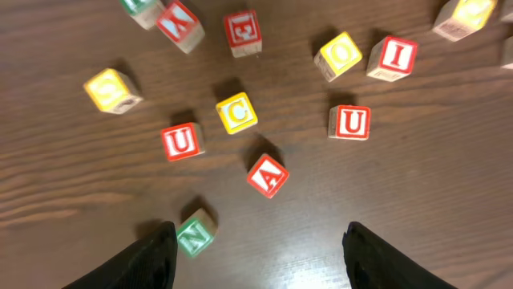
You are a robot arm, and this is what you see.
1. If this photo were flipped horizontally, which side of the yellow-faced cube near [236, 111] would the yellow block near [341, 52] appear on, left or right? Format: JSON
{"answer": "left"}
2. If the yellow block near [341, 52] slid into the green block near [195, 237], which way would the green block near [195, 237] get knocked from the camera's view, left or right? Format: JSON
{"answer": "left"}
3. In top-left-origin pixel coordinates, would checking whether the y of the yellow block near [341, 52] exceeds the y of the yellow-faced cube near [236, 111] return true? Format: JSON
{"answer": "no"}
